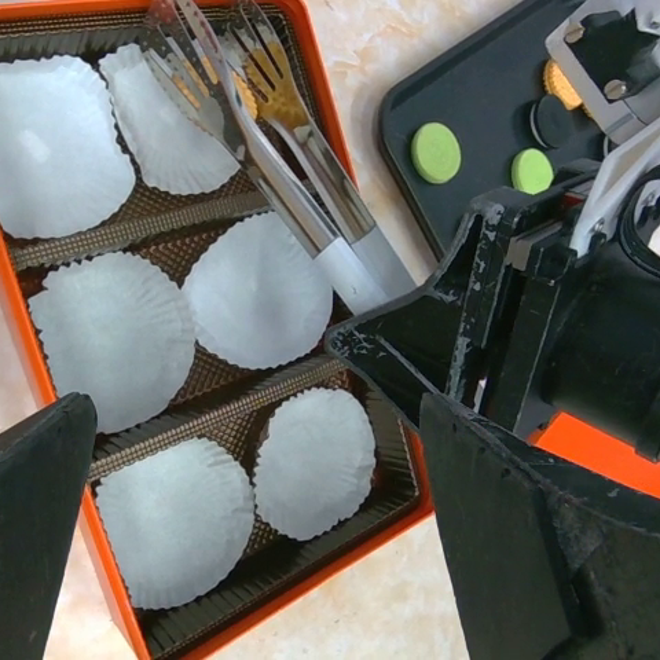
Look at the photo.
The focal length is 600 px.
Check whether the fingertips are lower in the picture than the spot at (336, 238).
Yes.
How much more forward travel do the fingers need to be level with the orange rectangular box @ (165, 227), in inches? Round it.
7 inches.
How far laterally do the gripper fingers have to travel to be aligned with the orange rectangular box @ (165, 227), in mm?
Left 50 millimetres.
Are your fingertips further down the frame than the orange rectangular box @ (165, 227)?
Yes.
